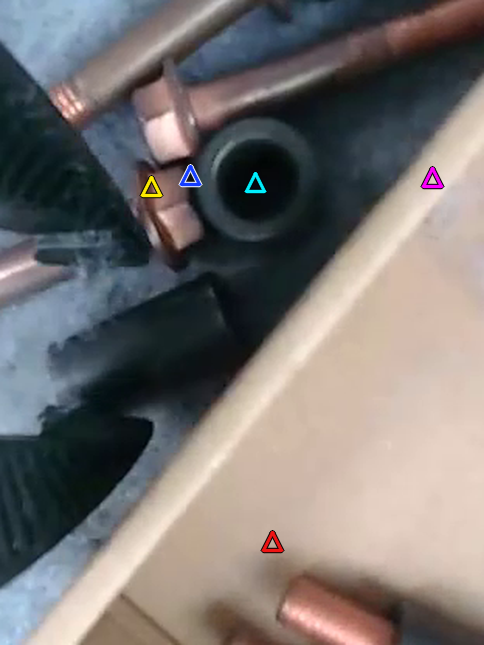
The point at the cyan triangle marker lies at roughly 0.11 m from the camera.
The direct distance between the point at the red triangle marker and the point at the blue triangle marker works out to 0.07 m.
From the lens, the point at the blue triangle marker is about 0.12 m away.
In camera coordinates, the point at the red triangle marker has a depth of 0.13 m.
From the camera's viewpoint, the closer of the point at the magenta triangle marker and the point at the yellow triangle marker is the point at the magenta triangle marker.
